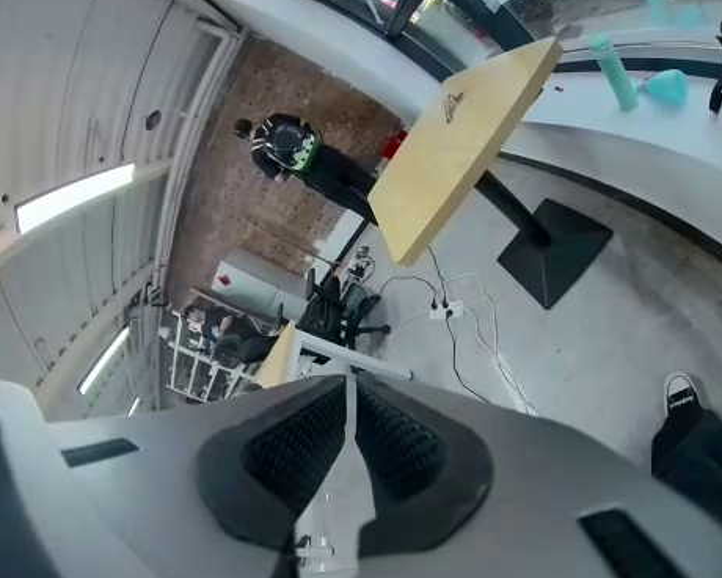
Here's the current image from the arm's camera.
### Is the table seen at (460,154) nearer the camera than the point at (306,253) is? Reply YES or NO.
YES

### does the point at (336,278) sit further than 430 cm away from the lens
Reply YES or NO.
NO

